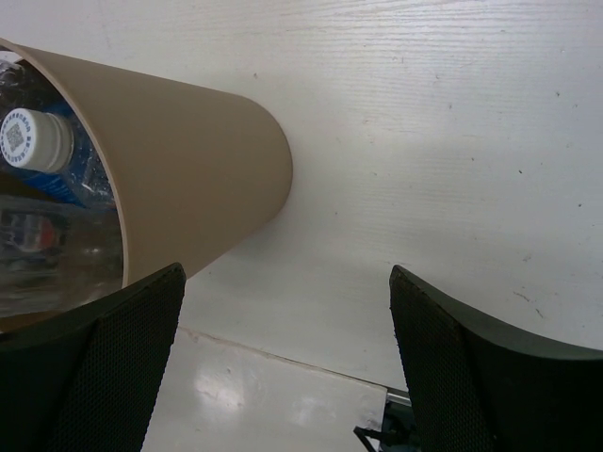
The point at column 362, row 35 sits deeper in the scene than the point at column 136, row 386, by 0.24 meters.
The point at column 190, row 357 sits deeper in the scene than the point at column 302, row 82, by 0.16 meters.
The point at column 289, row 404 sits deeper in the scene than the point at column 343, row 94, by 0.13 meters.
